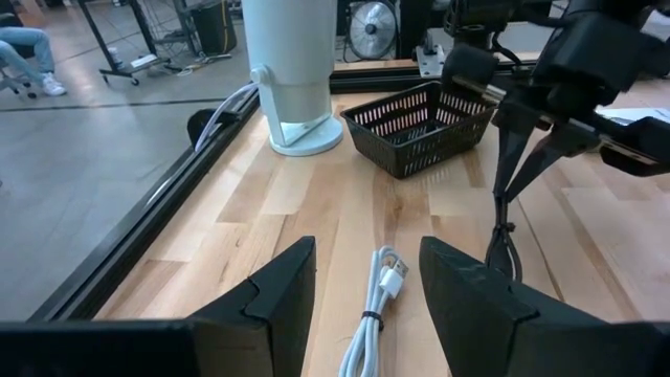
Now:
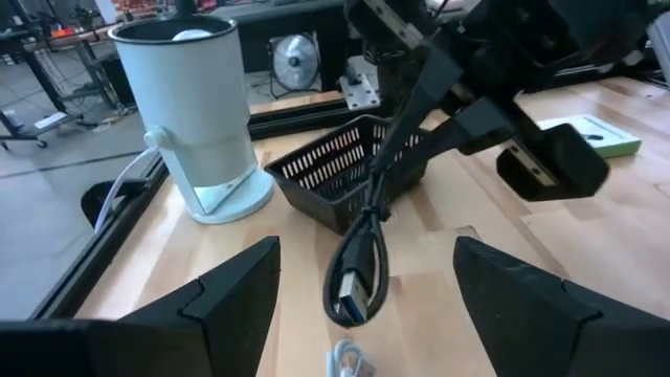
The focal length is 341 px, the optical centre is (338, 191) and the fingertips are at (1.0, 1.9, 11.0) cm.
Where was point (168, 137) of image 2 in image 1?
[268, 75]
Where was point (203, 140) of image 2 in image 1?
[295, 82]
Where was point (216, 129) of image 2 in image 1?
[306, 74]
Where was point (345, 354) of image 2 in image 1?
[386, 257]
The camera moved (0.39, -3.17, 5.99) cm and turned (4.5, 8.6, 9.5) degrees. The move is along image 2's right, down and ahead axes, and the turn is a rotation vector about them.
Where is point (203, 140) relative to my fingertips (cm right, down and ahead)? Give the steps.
Same point in image 1: (295, 82)
Lens distortion: small
With the camera's turn undone = (295, 82) rotated by (-4.5, -8.6, -9.5) degrees = (228, 120)
Parallax in x = 228 − 203 = 25 px
Pixels from centre = 228 − 338 = -110 px
Depth = (focal length × move right − pixels from centre × move ahead) / parallax = (341 × 0.39 − (-110) × 5.99) / 25 = (132.99 − (-658.9)) / 25 = 791.89 / 25 = 31.7 cm
Right of the camera = (x − centre x) × depth / focal length = (203 − 338) × 31.7 / 341 = -12.5 cm
Down from the camera = (y − centre y) × depth / focal length = (140 − 191) × 31.7 / 341 = -4.7 cm
Offset = (right, down, depth) − fingertips = (-12.5, -4.7, 31.7) − (1.0, 1.9, 11.0) = (-13.5, -6.6, 20.7) cm
Is that point where the fingertips would close? no
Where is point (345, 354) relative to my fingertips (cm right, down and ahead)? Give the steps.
Same point in image 1: (386, 257)
Lens distortion: small
With the camera's turn undone = (386, 257) rotated by (-4.5, -8.6, -9.5) degrees = (348, 279)
Parallax in y = 279 − 354 = -75 px
Pixels from centre = 279 − 191 = 88 px
Depth = (focal length × move down − pixels from centre × move ahead) / parallax = (341 × (-3.17) − 88 × 5.99) / (-75) = (-1080.97 − 527.12) / (-75) = -1608.09 / (-75) = 21.4 cm
Right of the camera = (x − centre x) × depth / focal length = (345 − 338) × 21.4 / 341 = 0.4 cm
Down from the camera = (y − centre y) × depth / focal length = (354 − 191) × 21.4 / 341 = 10.2 cm
Offset = (right, down, depth) − fingertips = (0.4, 10.2, 21.4) − (1.0, 1.9, 11.0) = (-0.6, 8.3, 10.4) cm
Is that point where the fingertips would close? no
